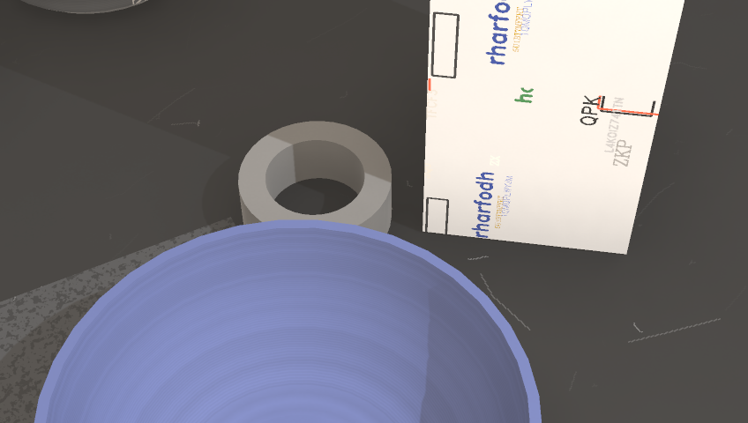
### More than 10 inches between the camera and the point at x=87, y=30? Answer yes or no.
yes

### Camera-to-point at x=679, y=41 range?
Estimated at 19.2 inches.

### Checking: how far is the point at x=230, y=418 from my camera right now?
Maybe 15.0 inches.

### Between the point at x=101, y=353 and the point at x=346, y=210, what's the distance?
About 3.7 inches.

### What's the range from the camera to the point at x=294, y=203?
I'd estimate 17.3 inches.

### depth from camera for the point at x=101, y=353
Estimated at 14.2 inches.

